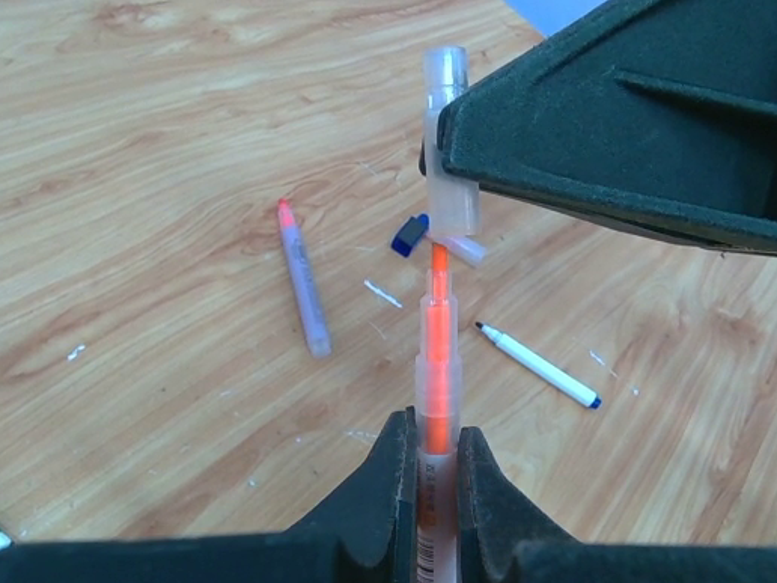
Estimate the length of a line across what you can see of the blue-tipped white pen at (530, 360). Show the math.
True span: about 8.6 cm
Endpoints: (476, 325), (599, 405)
Span in pixels = sqrt((599 - 476)^2 + (405 - 325)^2) = 147 px
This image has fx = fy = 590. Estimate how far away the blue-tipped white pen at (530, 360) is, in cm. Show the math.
Distance from the camera = focal length * true span / span in pixels = 590 * 8.6 / 147 = 34.5 cm
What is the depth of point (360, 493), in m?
0.096
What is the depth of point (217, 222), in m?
0.324
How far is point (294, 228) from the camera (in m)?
0.330
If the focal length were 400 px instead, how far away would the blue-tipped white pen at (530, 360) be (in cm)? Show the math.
Distance from the camera = focal length * true span / span in pixels = 400 * 8.6 / 147 = 23.4 cm
